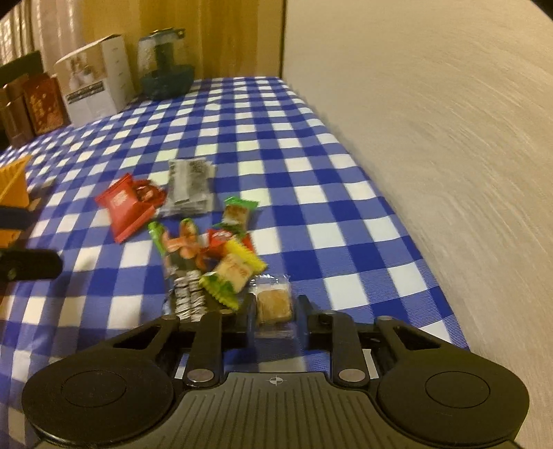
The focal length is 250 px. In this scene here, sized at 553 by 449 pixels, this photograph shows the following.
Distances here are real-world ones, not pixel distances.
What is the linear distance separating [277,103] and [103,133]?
0.337m

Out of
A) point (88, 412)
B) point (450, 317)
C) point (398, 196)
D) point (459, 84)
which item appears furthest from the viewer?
point (398, 196)

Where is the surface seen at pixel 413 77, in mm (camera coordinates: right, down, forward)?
(121, -142, 169)

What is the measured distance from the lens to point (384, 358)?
71 mm

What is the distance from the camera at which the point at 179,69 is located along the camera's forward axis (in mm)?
434

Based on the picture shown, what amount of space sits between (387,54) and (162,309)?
305 mm

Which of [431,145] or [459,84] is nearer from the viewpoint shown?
[459,84]

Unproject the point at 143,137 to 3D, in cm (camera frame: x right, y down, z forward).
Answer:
(-20.7, -16.1, 34.9)

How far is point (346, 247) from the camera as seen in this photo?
0.208 metres

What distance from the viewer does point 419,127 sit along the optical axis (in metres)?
0.183

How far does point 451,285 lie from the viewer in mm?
171

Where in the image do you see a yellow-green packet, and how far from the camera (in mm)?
(232, 273), 175 mm

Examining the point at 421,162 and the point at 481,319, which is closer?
the point at 481,319

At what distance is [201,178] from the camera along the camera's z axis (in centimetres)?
24.1

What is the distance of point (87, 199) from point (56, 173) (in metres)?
0.150

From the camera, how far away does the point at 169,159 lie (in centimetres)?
30.1

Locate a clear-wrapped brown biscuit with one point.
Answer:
(273, 304)

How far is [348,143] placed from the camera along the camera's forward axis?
319 millimetres

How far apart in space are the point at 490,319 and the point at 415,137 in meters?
0.161
